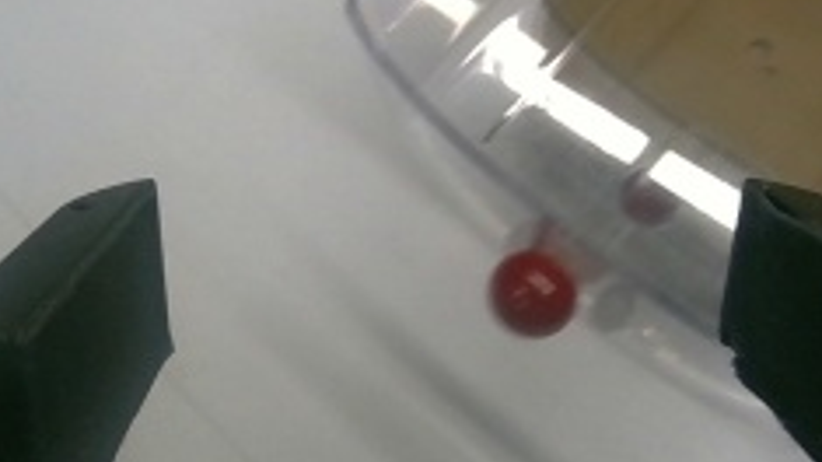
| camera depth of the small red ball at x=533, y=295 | 143 millimeters |
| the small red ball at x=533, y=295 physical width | 16 millimeters |
